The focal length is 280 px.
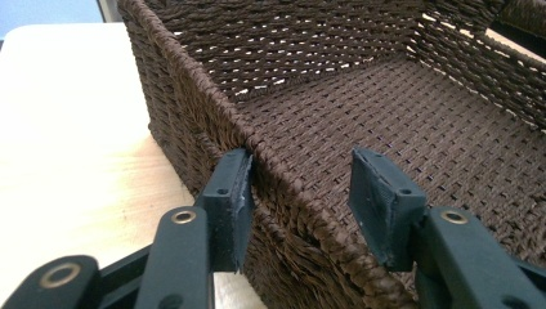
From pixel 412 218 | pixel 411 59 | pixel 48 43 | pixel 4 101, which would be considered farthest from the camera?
pixel 411 59

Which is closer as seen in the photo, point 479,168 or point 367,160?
point 367,160

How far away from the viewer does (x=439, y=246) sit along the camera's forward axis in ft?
0.198

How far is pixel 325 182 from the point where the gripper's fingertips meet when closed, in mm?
121

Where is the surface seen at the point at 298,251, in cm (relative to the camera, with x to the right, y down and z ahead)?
(0.8, 3.2, 9.2)

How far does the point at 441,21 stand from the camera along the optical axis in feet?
1.185

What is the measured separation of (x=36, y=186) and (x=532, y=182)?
0.416 metres

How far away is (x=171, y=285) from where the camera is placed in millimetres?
49

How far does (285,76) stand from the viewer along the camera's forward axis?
11.80 inches

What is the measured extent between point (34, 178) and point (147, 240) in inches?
4.14

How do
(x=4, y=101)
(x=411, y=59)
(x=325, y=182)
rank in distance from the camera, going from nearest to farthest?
(x=325, y=182)
(x=4, y=101)
(x=411, y=59)

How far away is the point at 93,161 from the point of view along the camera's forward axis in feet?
0.743

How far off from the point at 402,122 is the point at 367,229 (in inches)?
9.29

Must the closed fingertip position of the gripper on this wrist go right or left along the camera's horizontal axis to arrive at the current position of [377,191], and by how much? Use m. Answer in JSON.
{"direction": "right", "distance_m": 0.021}

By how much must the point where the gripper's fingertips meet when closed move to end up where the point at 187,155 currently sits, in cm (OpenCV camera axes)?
(-6.7, -0.7, 7.2)

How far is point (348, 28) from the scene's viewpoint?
0.320 m

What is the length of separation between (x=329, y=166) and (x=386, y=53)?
9.11 inches

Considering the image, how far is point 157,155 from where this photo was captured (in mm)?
240

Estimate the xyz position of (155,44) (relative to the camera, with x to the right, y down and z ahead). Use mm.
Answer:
(-68, -64, 161)

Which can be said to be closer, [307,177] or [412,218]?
[412,218]

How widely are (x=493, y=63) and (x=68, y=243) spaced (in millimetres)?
453

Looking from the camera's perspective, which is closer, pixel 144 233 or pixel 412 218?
pixel 412 218

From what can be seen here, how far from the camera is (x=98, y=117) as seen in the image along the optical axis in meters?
0.259

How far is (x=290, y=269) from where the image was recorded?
4.05 inches

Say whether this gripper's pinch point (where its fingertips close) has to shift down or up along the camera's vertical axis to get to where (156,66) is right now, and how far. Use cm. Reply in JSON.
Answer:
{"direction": "up", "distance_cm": 6.2}

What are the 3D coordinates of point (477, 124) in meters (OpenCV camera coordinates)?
(0.225, -0.034, 0.306)

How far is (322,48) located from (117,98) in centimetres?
22.3
